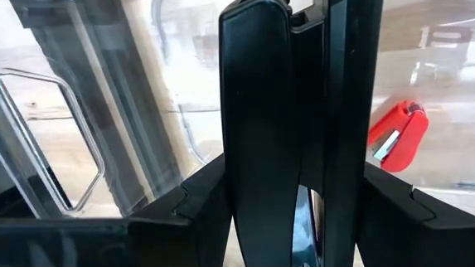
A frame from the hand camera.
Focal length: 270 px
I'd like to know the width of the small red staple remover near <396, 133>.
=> 35 millimeters
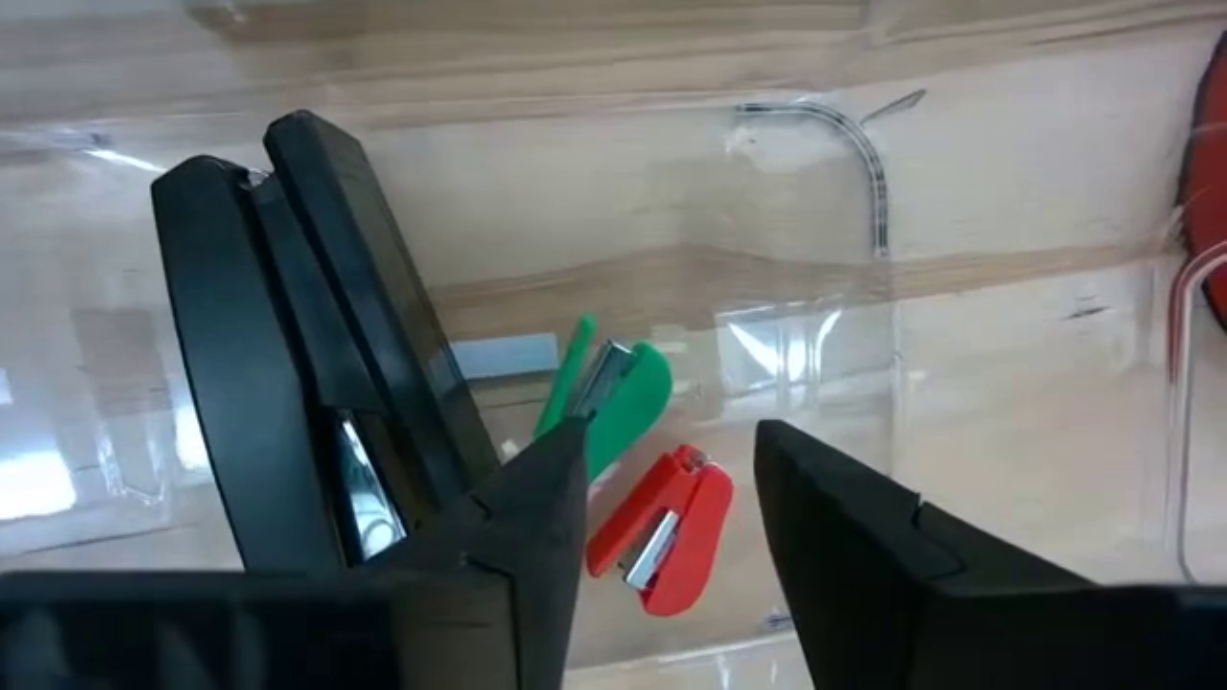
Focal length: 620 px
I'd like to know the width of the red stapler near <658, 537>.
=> 35 millimeters
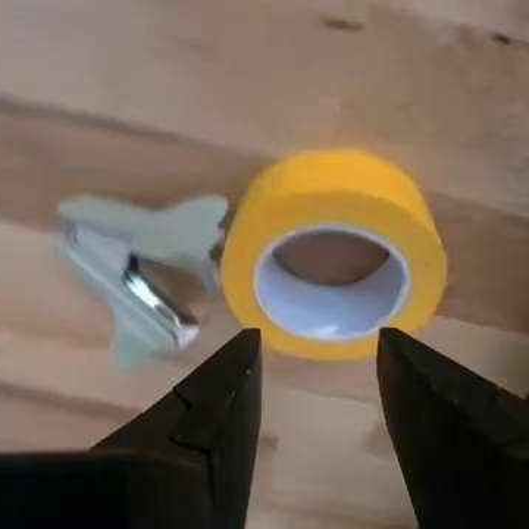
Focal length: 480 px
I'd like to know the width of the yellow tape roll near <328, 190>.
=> 60 millimeters
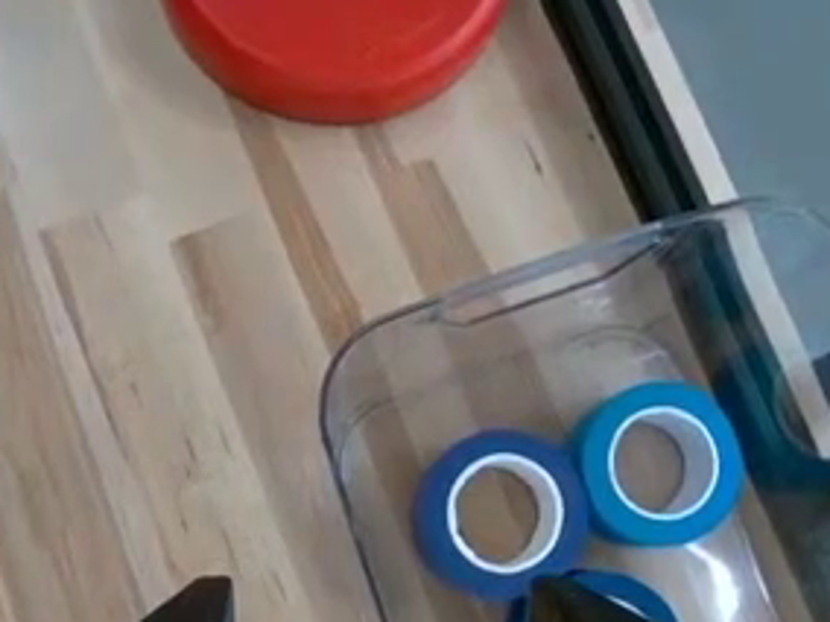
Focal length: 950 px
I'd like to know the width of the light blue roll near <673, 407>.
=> 59 millimeters
